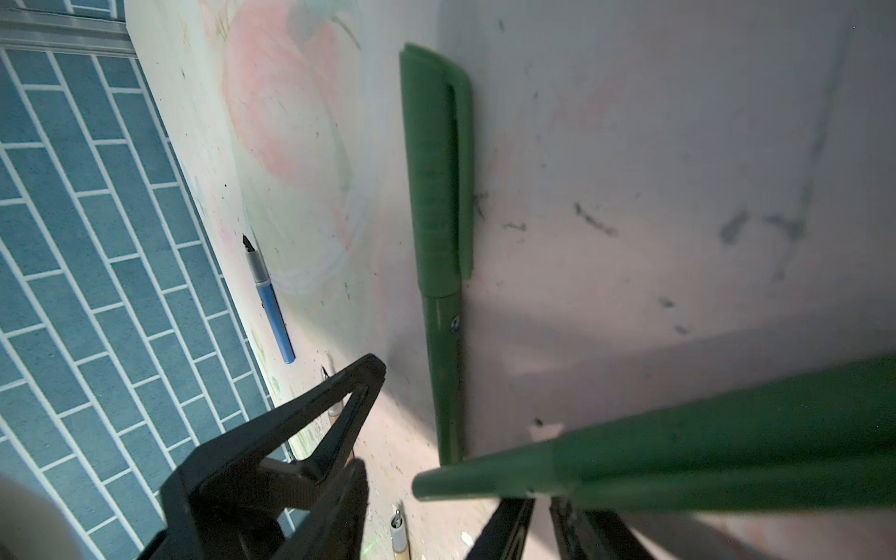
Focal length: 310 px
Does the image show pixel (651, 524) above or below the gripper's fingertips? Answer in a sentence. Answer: In the image, pixel (651, 524) is below the gripper's fingertips.
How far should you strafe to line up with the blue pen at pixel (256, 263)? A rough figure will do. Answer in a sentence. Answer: The side offset from the fingertips to the blue pen at pixel (256, 263) works out to 7in to the left.
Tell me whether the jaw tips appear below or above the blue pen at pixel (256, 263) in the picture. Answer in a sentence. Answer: The jaw tips appear below the blue pen at pixel (256, 263) in the picture.
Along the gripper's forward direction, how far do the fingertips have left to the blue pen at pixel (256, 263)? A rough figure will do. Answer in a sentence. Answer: In the gripper's forward direction, the gap from the tips to the blue pen at pixel (256, 263) measures 8in.
